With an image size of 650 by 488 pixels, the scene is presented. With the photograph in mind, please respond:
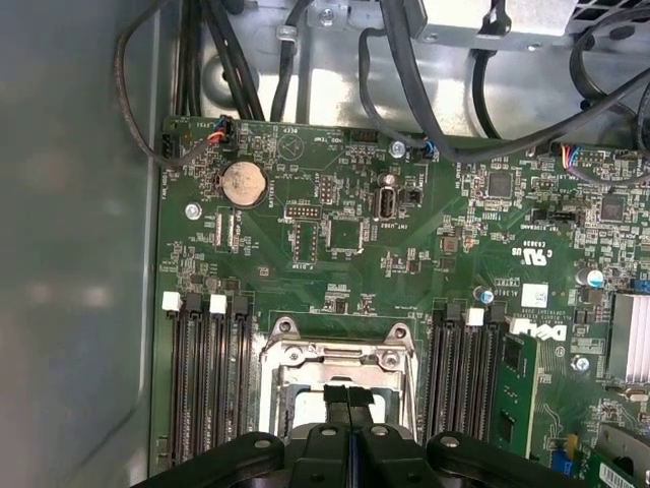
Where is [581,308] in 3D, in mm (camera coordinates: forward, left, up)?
(202, -130, -30)

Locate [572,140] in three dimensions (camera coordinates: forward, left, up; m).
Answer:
(0.207, -0.129, 0.056)

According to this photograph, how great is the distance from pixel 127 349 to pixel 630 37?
0.29 metres

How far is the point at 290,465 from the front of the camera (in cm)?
10.6

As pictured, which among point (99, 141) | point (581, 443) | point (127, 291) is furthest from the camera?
point (581, 443)

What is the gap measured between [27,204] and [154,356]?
109 mm

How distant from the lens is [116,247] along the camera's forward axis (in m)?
0.16

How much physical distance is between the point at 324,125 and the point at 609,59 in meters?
0.16

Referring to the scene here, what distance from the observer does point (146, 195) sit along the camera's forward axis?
184mm

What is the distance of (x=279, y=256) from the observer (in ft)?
0.64

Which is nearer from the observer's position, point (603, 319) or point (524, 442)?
point (524, 442)

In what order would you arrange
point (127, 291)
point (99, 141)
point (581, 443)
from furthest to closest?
point (581, 443) > point (127, 291) > point (99, 141)

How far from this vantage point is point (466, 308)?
0.655 ft

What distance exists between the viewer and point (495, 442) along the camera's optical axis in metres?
0.19

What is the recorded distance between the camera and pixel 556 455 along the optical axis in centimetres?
20.3

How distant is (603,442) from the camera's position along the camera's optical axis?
18.0 cm

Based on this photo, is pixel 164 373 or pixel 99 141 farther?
pixel 164 373

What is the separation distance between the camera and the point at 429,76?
0.21 m

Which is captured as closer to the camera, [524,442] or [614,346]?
[524,442]

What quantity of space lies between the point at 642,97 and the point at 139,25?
0.23m

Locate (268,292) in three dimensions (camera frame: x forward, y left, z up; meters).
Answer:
(0.195, 0.027, -0.021)

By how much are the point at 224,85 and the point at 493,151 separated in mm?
136

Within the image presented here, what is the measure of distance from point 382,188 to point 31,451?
155 mm
